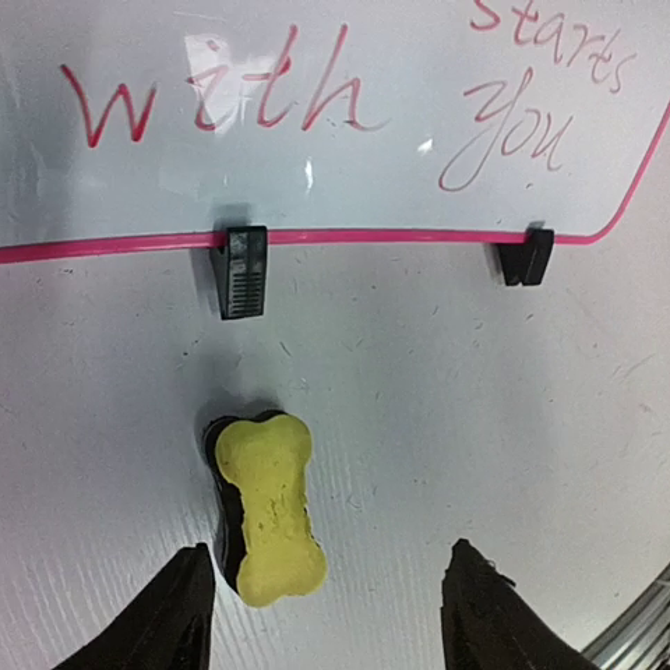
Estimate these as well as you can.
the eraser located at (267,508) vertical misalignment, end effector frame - 0.040m down
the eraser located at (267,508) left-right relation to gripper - left
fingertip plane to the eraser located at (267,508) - 0.054m
